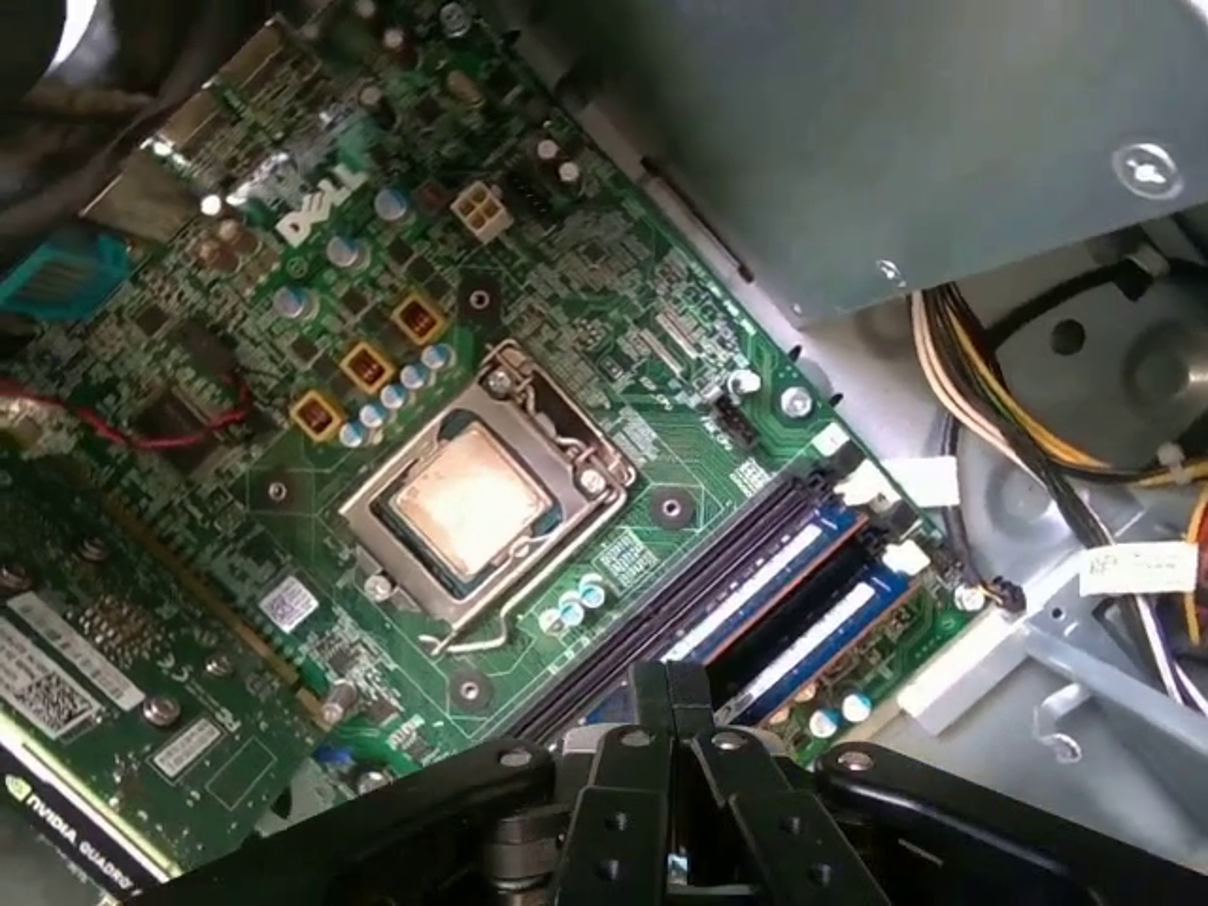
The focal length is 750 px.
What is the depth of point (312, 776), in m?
0.18
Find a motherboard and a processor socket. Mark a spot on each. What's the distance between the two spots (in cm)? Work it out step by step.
Motherboard: at (418, 397), depth: about 19.4 cm
Processor socket: at (510, 480), depth: about 19.5 cm
Gap in the image plane: about 3.2 cm
Depth gap = 19.5 - 19.4 = 0.1 cm
Distance = sqrt(gap in the image plane^2 + depth gap^2) = sqrt(3.2^2 + 0.1^2) = 3.2 cm
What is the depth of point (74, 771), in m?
0.13
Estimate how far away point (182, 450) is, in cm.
19.6
